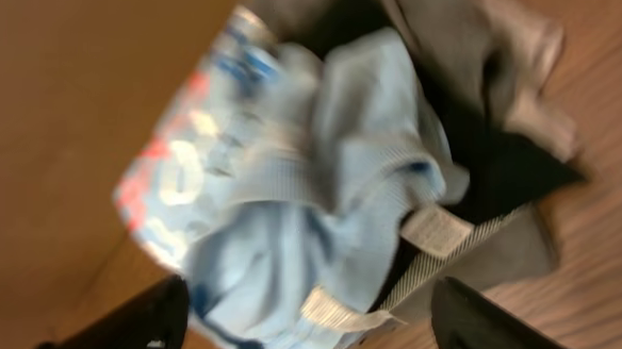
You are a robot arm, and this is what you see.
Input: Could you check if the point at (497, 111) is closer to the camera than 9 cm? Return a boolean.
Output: false
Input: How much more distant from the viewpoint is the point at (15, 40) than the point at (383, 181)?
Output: 13.7 cm
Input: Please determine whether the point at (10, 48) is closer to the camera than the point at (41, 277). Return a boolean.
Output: true
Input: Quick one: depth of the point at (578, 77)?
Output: 23.0 cm
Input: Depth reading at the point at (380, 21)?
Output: 22.3 cm
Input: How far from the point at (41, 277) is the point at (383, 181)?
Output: 64.8 cm
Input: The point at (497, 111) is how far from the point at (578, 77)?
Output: 6.4 cm
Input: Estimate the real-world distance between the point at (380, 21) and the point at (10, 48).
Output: 31.7 cm
